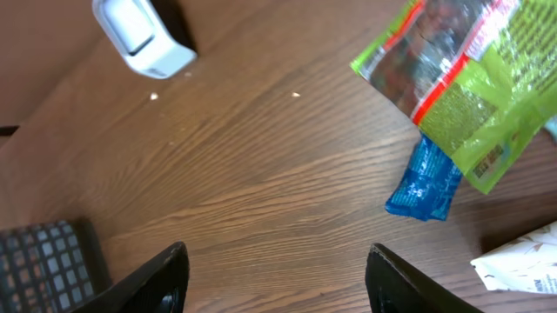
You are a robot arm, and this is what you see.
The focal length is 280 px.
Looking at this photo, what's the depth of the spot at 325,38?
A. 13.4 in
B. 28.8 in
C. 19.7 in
A

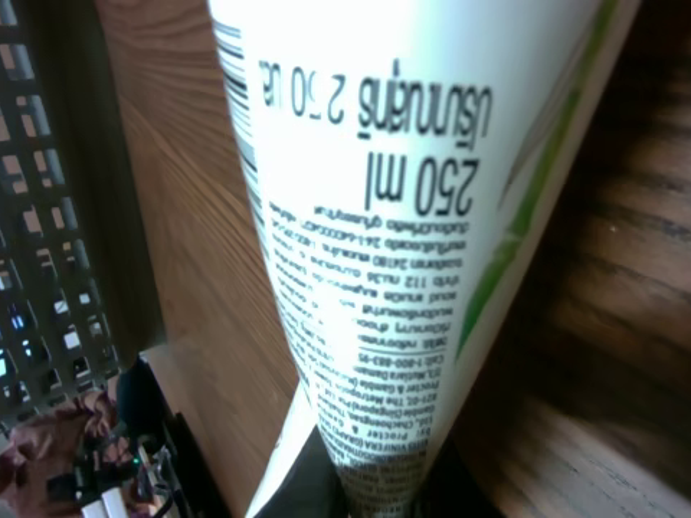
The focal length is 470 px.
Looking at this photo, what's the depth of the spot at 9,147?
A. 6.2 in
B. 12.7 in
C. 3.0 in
B

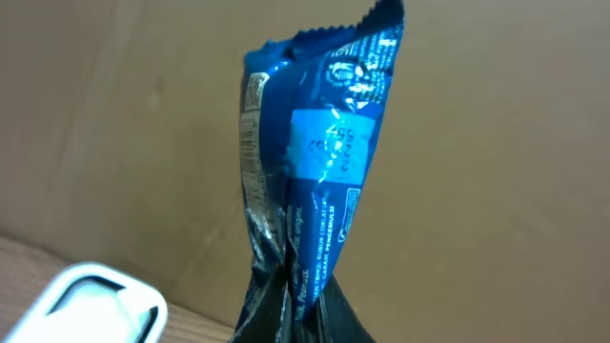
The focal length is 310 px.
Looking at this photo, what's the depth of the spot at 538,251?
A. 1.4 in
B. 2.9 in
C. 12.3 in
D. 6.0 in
C

